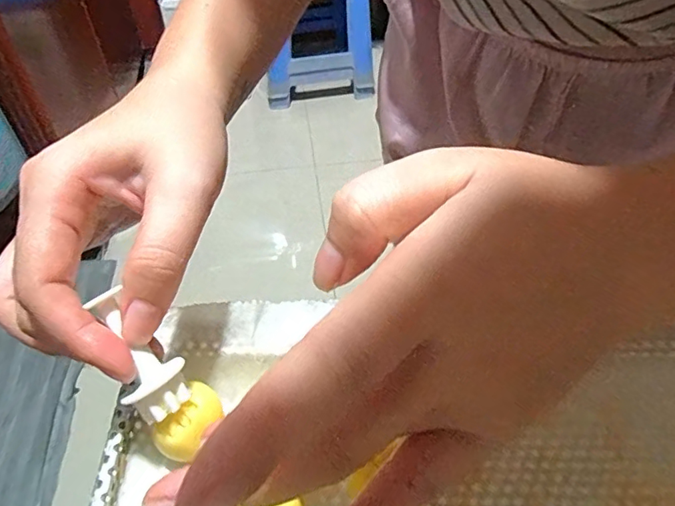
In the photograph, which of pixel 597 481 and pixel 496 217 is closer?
pixel 496 217

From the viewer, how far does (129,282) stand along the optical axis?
0.17 m

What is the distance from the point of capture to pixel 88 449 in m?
0.99

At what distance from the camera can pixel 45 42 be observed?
4.635 ft

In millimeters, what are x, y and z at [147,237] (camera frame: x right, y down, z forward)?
(-67, -5, 172)

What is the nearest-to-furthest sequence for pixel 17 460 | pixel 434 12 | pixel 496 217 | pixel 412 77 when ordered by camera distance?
pixel 496 217 → pixel 434 12 → pixel 412 77 → pixel 17 460

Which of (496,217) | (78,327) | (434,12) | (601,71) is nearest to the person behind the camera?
(496,217)

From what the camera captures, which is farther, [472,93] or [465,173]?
[472,93]

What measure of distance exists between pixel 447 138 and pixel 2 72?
2.907ft

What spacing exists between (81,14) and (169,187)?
5.557ft

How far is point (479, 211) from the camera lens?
0.14 meters

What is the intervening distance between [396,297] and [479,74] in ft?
1.16

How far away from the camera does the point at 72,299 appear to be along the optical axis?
16.4 centimetres

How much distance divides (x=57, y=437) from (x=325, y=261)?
1.08 metres

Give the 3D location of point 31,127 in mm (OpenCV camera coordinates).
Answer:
(-651, -266, 1018)

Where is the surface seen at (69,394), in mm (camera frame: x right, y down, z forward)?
(-578, 303, 1051)

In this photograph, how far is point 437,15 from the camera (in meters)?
0.43

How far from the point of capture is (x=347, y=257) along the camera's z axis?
0.483 feet

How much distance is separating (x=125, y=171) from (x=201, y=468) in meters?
0.12

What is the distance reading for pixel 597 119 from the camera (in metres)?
0.42

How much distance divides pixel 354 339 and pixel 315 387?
15 millimetres

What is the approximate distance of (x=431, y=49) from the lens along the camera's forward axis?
1.463ft
